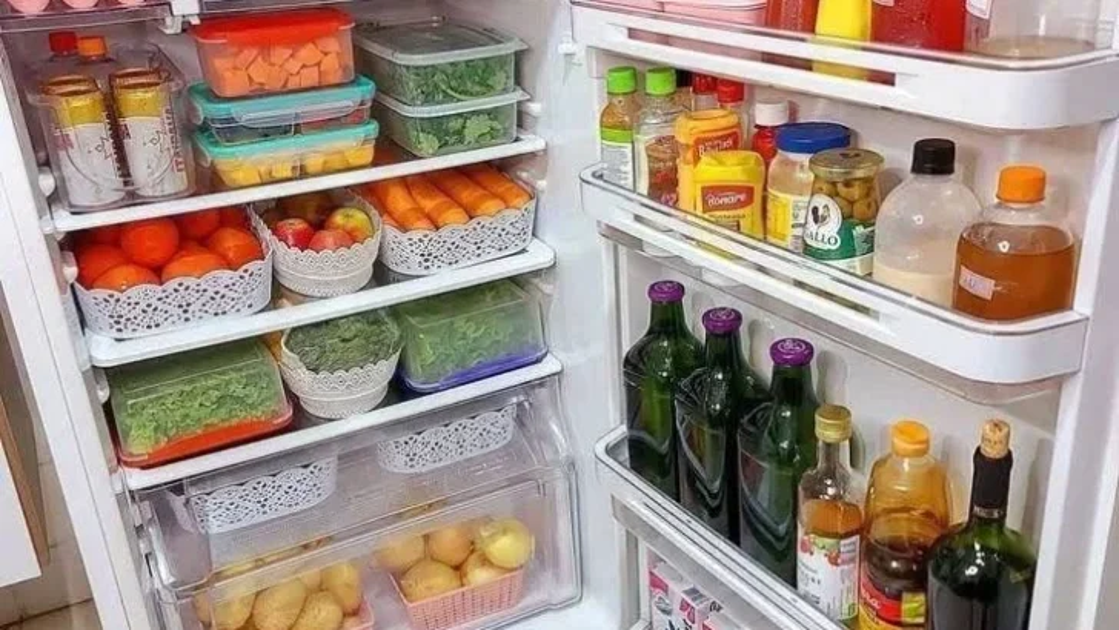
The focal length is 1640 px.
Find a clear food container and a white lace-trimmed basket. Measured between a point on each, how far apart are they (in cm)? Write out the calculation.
Clear food container: at (280, 112), depth ~ 199.8 cm
White lace-trimmed basket: at (179, 300), depth ~ 199.6 cm
Offset in the image plane ~ 25.9 cm
Depth offset = 199.8 - 199.6 = 0.2 cm
Straight-line distance = sqrt(offset in the image plane**2 + depth offset**2) = sqrt(25.9**2 + 0.2**2) = 25.9 cm
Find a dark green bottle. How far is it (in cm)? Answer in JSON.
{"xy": [778, 458], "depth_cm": 177.2}
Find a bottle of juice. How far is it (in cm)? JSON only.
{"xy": [1016, 254], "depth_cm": 146.7}
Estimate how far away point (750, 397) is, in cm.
184.2
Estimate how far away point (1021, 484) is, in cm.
159.4
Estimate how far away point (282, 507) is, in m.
2.14
